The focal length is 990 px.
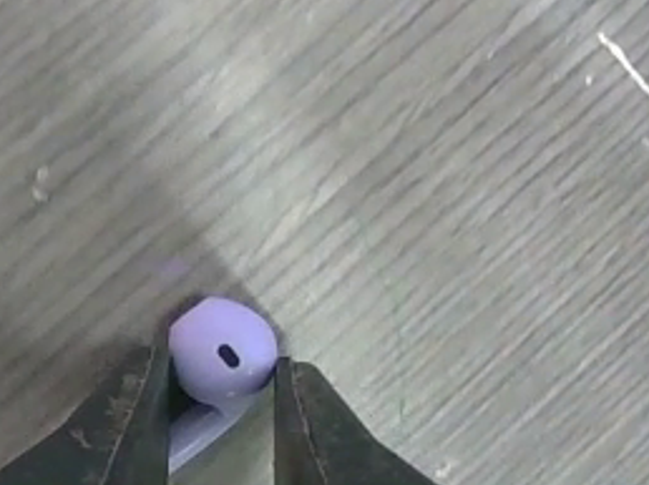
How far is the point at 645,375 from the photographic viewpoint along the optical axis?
17.7cm

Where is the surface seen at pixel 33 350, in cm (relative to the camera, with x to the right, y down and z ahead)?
(-4.3, 1.6, 14.3)

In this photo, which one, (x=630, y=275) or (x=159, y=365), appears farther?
(x=630, y=275)

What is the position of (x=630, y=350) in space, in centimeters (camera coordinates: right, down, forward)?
(5.2, 1.9, 17.5)

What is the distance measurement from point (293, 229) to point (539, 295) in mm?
44

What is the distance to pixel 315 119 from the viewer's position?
0.151 meters

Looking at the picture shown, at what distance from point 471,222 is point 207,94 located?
0.048 m

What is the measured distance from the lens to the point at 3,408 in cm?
14.3

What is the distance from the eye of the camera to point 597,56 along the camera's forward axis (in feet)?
0.539

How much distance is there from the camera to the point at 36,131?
13.9 centimetres

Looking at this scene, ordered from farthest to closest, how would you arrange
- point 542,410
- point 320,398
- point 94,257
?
point 542,410 → point 94,257 → point 320,398

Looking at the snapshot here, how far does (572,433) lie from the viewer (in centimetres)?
17.4

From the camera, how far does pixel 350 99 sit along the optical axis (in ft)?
0.501

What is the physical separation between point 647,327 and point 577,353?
0.54 inches

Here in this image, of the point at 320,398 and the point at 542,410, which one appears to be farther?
the point at 542,410

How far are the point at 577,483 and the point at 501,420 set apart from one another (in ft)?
0.064

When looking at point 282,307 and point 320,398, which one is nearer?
point 320,398

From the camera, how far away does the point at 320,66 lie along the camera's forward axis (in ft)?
0.494

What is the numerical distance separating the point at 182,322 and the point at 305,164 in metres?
0.031

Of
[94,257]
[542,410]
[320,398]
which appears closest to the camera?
[320,398]

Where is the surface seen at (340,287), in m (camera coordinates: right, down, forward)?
(0.002, 0.007, 0.157)

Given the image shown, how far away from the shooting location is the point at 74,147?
14.1cm

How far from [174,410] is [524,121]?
72mm
